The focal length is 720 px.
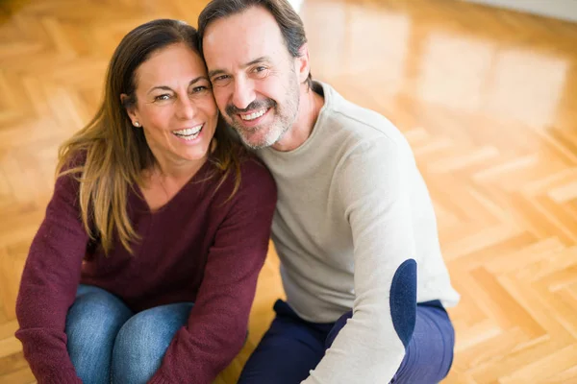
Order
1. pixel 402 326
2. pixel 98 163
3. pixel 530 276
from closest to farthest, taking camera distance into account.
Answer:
1. pixel 402 326
2. pixel 98 163
3. pixel 530 276

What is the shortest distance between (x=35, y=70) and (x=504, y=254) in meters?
2.32

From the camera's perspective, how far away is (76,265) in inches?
71.9

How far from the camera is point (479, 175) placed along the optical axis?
2832mm

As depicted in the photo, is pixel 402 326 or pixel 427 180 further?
pixel 427 180

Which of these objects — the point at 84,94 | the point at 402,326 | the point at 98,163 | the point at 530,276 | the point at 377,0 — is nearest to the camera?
the point at 402,326

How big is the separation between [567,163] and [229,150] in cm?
167

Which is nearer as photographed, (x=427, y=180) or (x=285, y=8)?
(x=285, y=8)

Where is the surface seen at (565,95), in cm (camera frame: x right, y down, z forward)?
(127, -44, 329)

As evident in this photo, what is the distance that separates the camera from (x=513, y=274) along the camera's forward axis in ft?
7.94

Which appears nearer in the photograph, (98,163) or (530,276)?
(98,163)

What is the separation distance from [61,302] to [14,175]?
3.95ft

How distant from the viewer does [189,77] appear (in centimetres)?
168

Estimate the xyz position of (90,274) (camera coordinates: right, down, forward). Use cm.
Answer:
(-55, 23, 199)

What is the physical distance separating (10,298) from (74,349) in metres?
0.72

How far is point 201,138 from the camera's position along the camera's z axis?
5.72 ft

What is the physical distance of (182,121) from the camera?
1.71m

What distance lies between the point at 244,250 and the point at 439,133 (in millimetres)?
1542

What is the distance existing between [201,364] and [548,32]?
2855 mm

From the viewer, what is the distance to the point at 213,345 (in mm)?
1724

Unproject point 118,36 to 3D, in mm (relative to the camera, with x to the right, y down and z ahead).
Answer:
(-877, -807, 3713)

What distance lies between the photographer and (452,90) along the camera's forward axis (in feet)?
10.9

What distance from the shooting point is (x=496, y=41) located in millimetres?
3688
